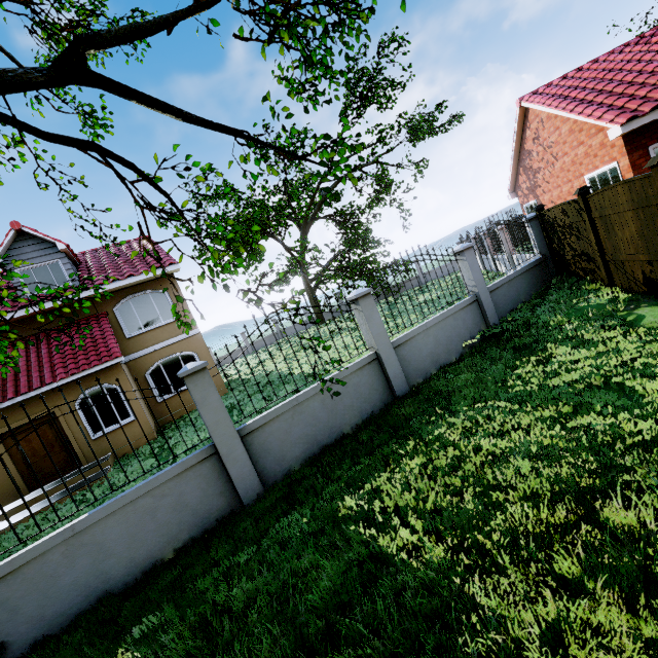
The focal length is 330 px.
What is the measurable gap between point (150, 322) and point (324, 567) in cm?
1359

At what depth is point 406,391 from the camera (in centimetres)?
736

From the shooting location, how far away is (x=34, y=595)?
4340 mm

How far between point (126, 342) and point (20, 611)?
11.0m

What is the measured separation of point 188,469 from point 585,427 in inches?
226

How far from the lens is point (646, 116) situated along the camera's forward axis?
8.86 m

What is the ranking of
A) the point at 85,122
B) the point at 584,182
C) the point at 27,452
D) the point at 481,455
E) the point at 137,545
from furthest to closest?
the point at 584,182 → the point at 27,452 → the point at 85,122 → the point at 137,545 → the point at 481,455

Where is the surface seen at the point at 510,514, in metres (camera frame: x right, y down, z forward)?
(1.82, 1.86, 3.30)

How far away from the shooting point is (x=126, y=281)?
13492mm

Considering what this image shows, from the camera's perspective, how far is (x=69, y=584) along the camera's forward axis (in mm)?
4508

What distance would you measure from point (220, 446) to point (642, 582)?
5079 millimetres

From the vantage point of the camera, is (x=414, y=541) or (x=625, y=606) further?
(x=414, y=541)

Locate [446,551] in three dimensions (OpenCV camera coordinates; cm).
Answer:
(118, 224, 331)

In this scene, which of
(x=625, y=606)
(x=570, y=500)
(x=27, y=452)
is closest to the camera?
(x=625, y=606)

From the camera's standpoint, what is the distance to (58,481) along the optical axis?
1045cm

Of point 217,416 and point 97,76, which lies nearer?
point 97,76

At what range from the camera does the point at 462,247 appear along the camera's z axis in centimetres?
862

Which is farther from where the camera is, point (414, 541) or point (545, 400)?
point (545, 400)

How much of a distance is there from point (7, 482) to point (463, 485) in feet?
44.2

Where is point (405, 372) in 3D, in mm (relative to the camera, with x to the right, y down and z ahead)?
(1758, 1003, 7551)

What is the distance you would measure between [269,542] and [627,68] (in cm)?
1721

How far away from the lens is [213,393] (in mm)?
5484

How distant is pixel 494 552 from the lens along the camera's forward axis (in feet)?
9.78
